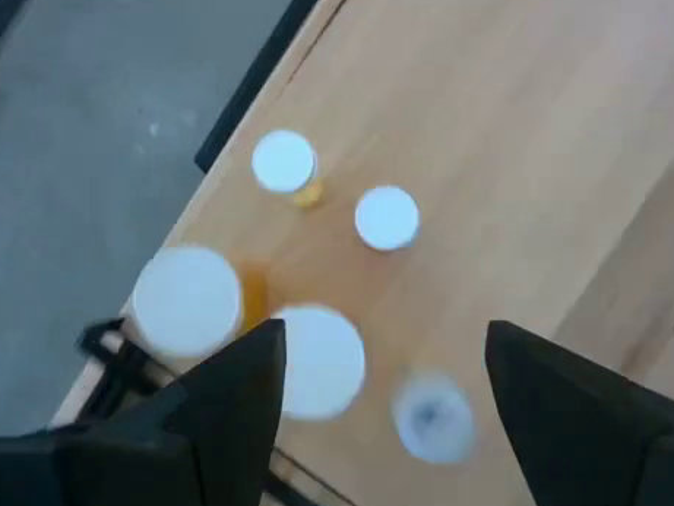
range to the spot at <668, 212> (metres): 0.39
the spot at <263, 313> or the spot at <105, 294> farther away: spot at <105, 294>
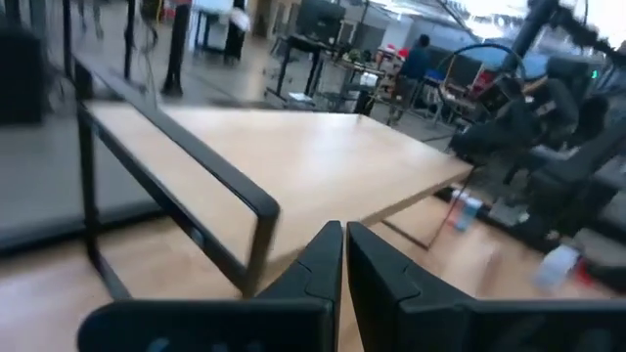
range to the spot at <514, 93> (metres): 0.44
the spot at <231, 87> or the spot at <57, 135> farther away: spot at <231, 87>
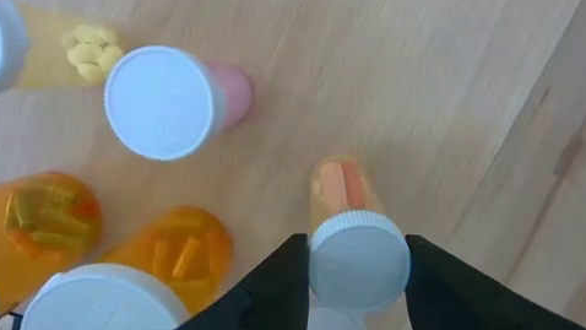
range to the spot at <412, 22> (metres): 0.14
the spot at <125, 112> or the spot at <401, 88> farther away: spot at <401, 88>
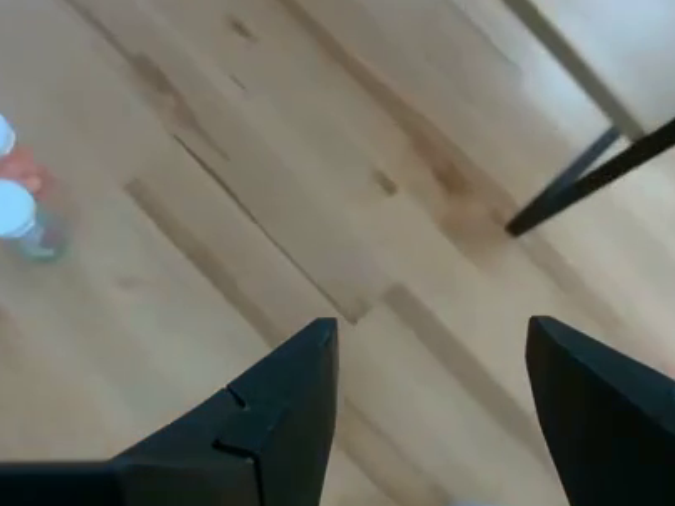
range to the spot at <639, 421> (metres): 0.06
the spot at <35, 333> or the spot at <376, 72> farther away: spot at <376, 72>
